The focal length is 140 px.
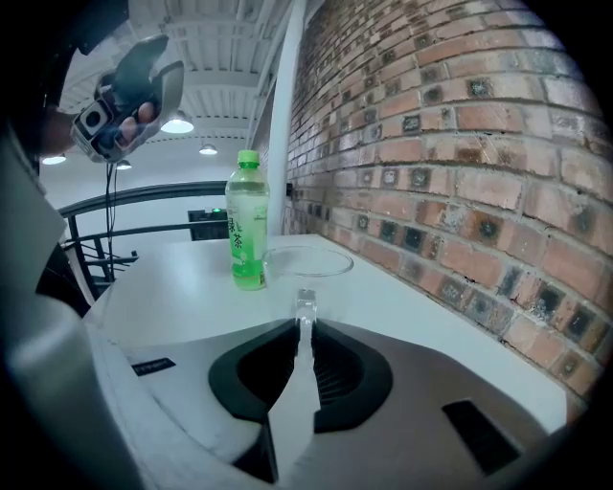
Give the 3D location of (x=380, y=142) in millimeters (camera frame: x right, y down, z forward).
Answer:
(194, -268, 304)

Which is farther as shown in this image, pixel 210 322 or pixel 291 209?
pixel 291 209

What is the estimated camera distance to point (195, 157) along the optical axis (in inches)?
142.87

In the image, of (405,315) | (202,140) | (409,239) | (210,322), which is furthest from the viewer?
(202,140)

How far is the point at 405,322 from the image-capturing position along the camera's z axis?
0.189m

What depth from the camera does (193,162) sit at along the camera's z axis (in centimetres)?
365.4

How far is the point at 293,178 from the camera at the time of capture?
34.62 inches

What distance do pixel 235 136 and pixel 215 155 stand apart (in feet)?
3.049

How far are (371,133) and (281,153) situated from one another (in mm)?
418

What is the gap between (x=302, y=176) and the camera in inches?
29.74

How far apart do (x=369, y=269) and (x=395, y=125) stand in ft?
1.207

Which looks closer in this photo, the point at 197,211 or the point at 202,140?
the point at 202,140

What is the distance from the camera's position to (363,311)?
218 millimetres

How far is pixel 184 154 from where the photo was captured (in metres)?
3.377

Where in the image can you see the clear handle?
[305,317]

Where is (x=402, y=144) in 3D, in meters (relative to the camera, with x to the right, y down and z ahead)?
(0.220, -0.230, 0.253)

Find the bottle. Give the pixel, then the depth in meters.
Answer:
[246, 223], 0.208 meters

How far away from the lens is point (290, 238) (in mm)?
572

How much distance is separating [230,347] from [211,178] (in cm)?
566.5
